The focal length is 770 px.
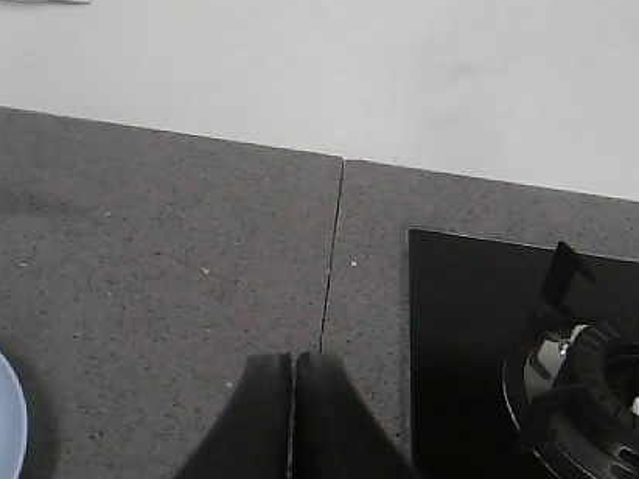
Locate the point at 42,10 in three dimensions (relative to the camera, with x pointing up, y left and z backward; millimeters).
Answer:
(201, 242, -663)

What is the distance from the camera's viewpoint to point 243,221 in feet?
2.051

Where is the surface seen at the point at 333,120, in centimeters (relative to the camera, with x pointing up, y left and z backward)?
(11.0, -1.3, -70.2)

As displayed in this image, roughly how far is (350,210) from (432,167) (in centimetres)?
11.1

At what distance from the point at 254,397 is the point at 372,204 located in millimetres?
572

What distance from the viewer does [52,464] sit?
1.393 feet

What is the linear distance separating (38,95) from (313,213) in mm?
292

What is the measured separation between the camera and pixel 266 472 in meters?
0.082

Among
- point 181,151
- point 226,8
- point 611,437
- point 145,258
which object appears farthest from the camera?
point 181,151

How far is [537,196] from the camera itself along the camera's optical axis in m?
0.710

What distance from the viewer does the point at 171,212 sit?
62.4 cm

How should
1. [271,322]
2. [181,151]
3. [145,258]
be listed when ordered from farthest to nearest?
1. [181,151]
2. [145,258]
3. [271,322]

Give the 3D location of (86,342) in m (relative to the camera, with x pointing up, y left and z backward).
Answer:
(-0.068, 0.152, -0.499)

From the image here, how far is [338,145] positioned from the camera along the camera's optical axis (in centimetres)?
71.7

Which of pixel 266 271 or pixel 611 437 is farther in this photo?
pixel 266 271

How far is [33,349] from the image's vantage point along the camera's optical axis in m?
0.489

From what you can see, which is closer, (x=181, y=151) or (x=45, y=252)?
(x=45, y=252)

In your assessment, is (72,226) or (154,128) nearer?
(72,226)

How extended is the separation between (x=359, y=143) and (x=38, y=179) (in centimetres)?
28.7

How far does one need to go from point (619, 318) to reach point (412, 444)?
0.569ft

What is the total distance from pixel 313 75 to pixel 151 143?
0.163 meters

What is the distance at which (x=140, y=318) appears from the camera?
52.4 centimetres

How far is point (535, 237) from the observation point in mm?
658
